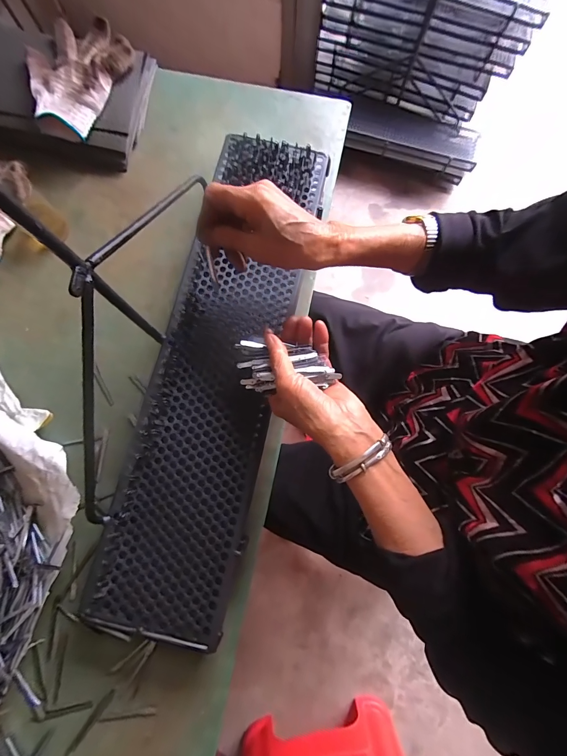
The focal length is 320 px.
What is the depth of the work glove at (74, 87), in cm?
49.2
